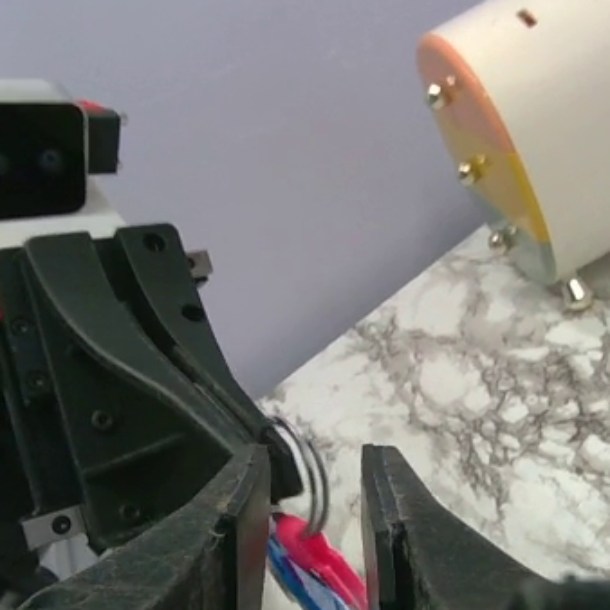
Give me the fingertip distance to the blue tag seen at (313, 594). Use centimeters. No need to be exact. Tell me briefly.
Measured from the fingertips, the blue tag seen at (313, 594) is 4 centimetres away.
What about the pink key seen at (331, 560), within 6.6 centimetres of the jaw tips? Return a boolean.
true
